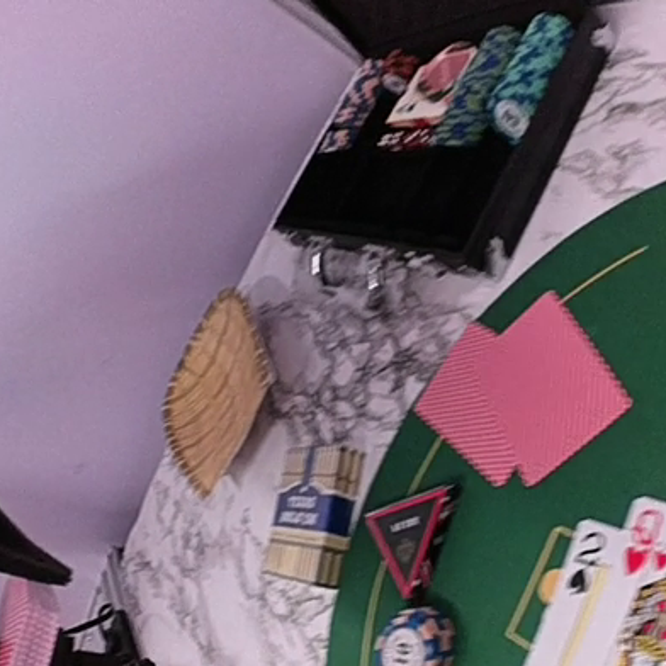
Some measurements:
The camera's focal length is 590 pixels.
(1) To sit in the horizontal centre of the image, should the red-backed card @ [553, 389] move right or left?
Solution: Left
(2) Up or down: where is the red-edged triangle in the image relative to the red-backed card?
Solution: Down
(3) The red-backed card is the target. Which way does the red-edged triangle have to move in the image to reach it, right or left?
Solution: Right
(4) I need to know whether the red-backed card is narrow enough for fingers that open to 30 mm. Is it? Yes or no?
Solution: No
